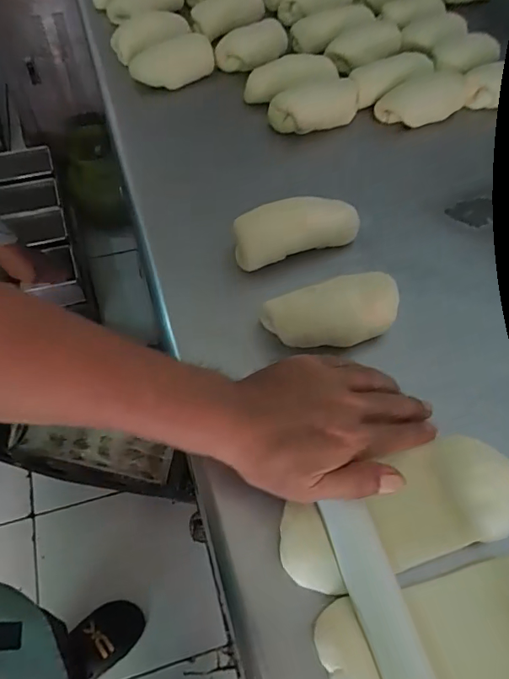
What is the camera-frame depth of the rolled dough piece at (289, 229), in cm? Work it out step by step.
Edges: (234, 247), (357, 211)
Real size parallel to the image plane ≈ 12.6 cm
Apparent size = √((357 - 234)² + (247 - 211)²) = 128 px
Focal length ≈ 470 px
Distance from the camera = focal length · real size / apparent size = 470 · 12.6 / 128 = 46.3 cm
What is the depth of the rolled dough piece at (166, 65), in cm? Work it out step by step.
Edges: (132, 78), (213, 50)
Real size parallel to the image plane ≈ 11.3 cm
Apparent size = √((213 - 132)² + (78 - 50)²) = 86 px
Distance from the camera = focal length · real size / apparent size = 470 · 11.3 / 86 = 61.8 cm
